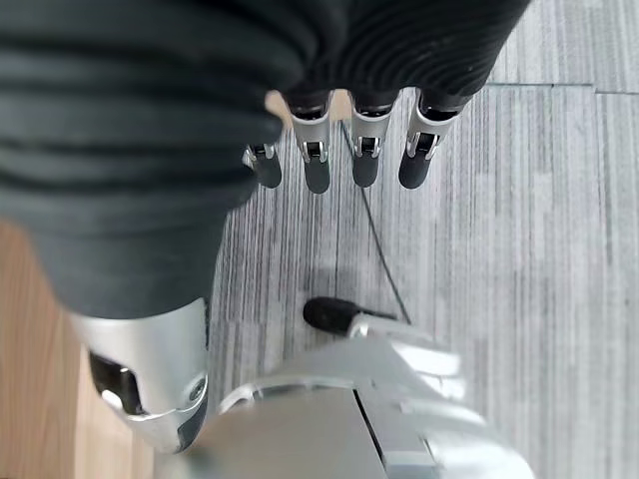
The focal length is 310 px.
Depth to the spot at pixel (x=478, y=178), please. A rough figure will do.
21 in
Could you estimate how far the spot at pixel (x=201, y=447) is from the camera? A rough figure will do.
5 in
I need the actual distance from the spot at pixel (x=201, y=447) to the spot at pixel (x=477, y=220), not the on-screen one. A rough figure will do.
21 in
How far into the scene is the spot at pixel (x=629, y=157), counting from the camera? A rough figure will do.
20 in
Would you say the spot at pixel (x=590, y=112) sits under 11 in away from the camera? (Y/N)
N
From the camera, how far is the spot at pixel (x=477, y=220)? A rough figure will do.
21 in
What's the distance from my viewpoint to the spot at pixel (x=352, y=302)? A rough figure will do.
21 in
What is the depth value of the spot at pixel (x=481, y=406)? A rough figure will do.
20 in
